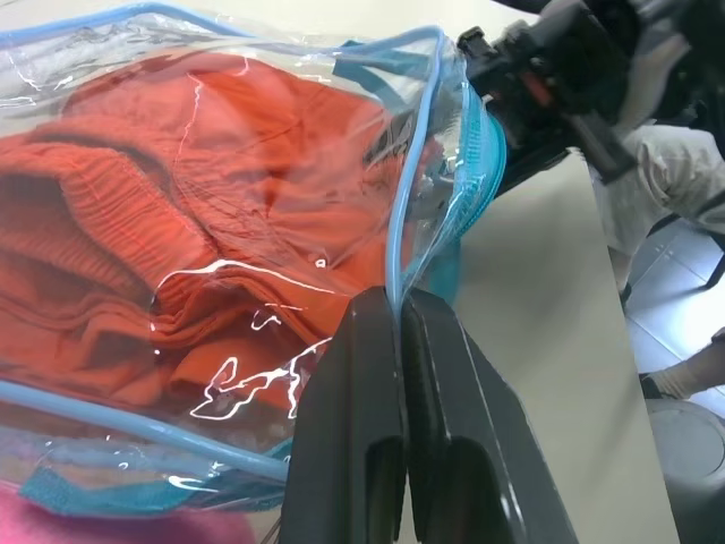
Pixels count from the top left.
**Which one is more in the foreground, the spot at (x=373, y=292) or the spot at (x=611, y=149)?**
The spot at (x=373, y=292).

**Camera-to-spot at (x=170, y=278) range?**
12.8 cm.

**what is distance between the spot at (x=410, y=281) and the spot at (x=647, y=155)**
95.5 cm.

